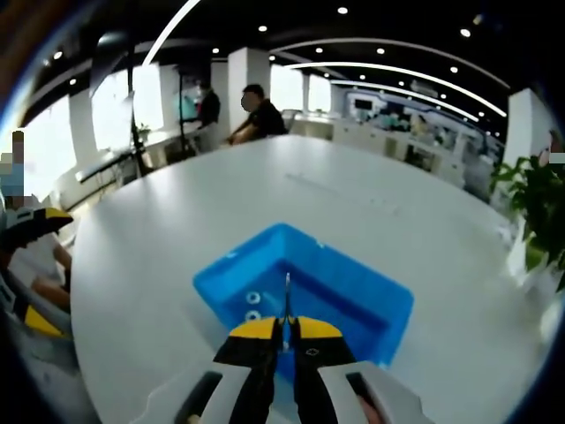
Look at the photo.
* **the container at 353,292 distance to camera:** 7.1 in
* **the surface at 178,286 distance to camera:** 7.9 in
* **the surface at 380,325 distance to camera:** 6.3 in
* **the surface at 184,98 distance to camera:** 48.7 in
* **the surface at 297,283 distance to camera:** 8.3 in
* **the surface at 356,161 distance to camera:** 25.7 in
